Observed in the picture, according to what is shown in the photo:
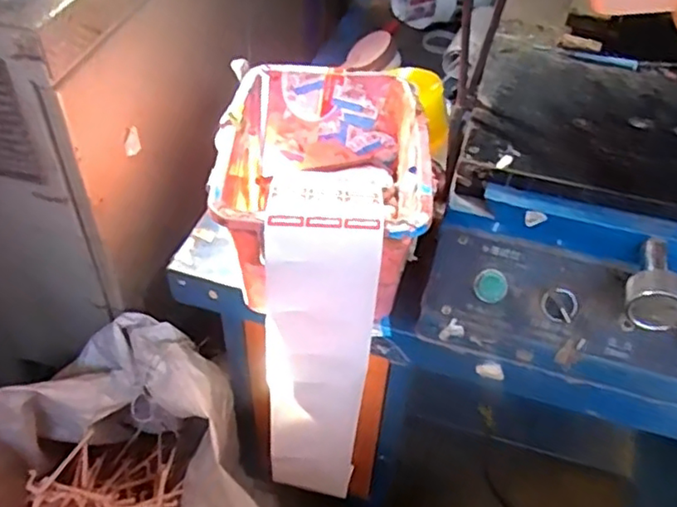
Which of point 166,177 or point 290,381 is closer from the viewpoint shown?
point 290,381

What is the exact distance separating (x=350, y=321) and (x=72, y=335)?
43.7 cm

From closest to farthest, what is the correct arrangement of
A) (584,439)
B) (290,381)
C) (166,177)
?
(290,381)
(166,177)
(584,439)

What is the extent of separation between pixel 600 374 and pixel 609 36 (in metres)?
0.321

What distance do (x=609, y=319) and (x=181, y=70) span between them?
0.530 metres

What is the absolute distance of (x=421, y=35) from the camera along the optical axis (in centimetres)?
85.8

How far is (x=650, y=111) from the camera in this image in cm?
56.4

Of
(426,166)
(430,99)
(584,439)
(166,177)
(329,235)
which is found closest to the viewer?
(329,235)

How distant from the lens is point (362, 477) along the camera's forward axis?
83.9 cm

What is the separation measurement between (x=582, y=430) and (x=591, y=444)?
0.92 inches

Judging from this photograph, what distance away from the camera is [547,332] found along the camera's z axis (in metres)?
0.537

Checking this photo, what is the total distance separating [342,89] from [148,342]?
37.4cm

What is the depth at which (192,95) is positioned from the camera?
2.563 ft

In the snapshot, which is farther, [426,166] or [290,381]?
[290,381]

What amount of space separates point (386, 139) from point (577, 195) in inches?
8.48

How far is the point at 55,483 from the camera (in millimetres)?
734

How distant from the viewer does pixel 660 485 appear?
2.666 ft

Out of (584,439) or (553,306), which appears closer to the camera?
(553,306)

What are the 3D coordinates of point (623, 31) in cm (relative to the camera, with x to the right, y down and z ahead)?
(27.2, -21.2, 61.0)

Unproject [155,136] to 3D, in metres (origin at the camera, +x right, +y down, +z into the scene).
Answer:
(-0.210, -0.135, 0.734)

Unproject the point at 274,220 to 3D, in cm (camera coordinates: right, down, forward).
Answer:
(-4.8, -2.5, 48.0)

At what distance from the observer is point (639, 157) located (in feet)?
1.707

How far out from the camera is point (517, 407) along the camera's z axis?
0.962 meters
